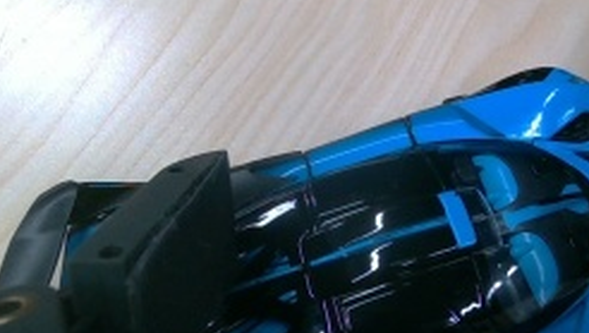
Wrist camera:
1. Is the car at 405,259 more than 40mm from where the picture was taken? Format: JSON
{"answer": true}
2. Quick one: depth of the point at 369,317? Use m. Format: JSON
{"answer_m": 0.091}
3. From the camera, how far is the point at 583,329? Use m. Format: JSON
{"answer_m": 0.090}
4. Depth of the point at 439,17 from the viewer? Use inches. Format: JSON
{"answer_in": 6.4}
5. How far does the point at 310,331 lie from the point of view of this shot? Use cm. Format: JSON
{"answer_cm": 9.2}
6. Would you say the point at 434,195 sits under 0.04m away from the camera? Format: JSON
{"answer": false}
